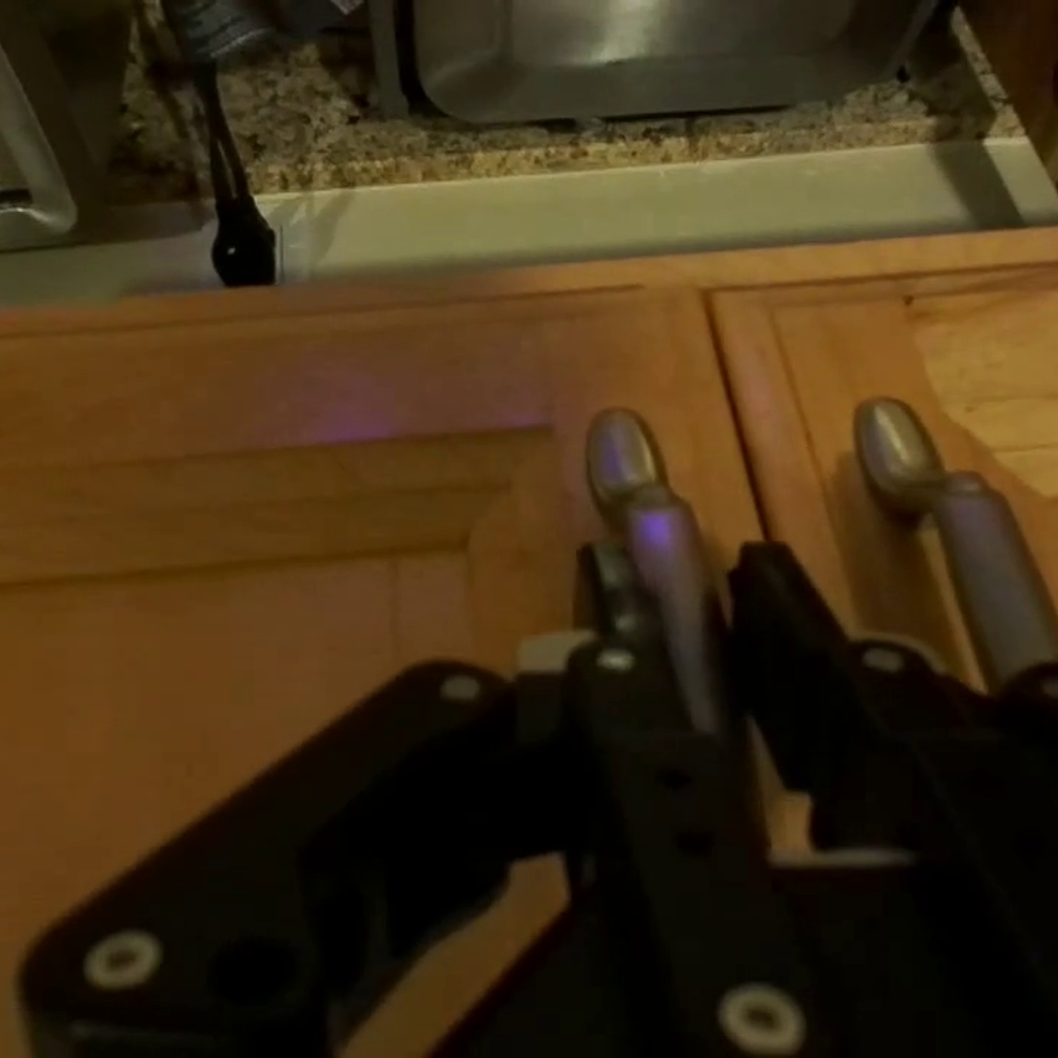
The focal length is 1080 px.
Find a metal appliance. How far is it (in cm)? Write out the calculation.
Position in the image: (512, 60)
Edge pixels: (379, 61), (901, 61)
Apparent size = 901 − 379 = 522 px
Actual size ≈ 29.2 cm
Depth = focal length × actual size ÷ apparent size = 1080 × 29.2 ÷ 522 = 60.4 cm
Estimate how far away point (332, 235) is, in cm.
69.6
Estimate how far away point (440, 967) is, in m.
0.171
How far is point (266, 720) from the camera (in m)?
0.192
